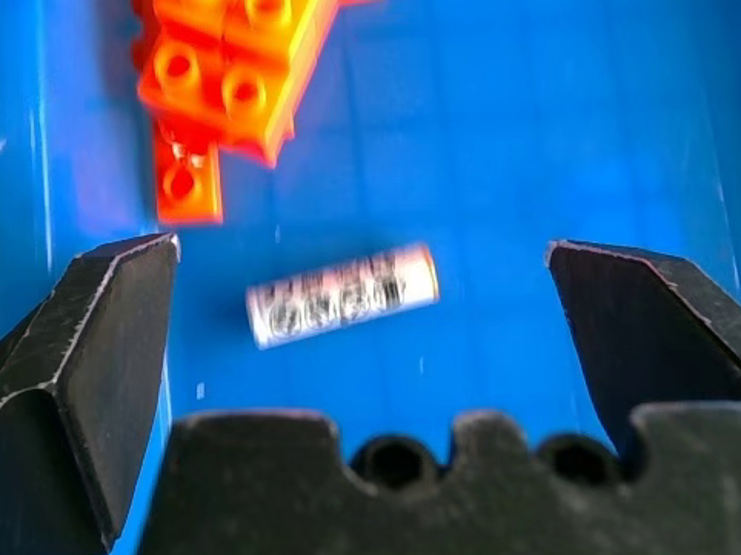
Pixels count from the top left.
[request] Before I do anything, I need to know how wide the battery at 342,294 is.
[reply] 1.5 centimeters.
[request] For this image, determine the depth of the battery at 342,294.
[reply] 14.5 centimeters.
